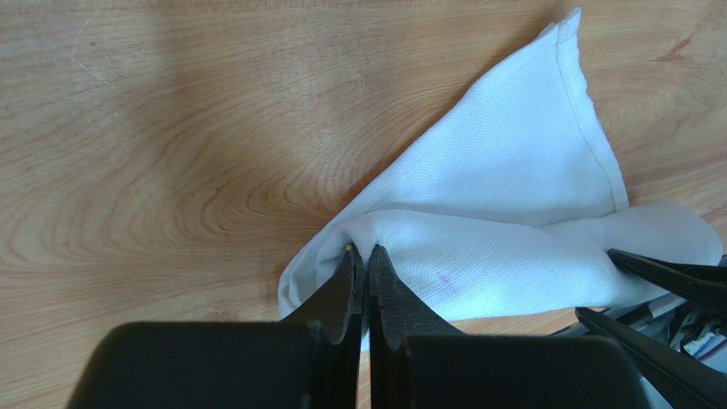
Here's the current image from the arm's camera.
Measured from the camera, the napkin seen at x=512, y=170 is 17.8cm away.
The segment joining the point at x=571, y=274 and the napkin seen at x=512, y=170 has a length of 5.6cm.
The distance from the camera to the point at x=320, y=45 is 11.9cm.
The point at x=693, y=193 lies at roughly 27.7cm from the camera.
As far as I can tell, the point at x=571, y=274 is 17.4cm from the camera.
Of the point at x=711, y=164 and the point at x=14, y=269, the shallower in depth is the point at x=14, y=269.
Looking through the camera, the point at x=472, y=146 is about 16.1cm away.
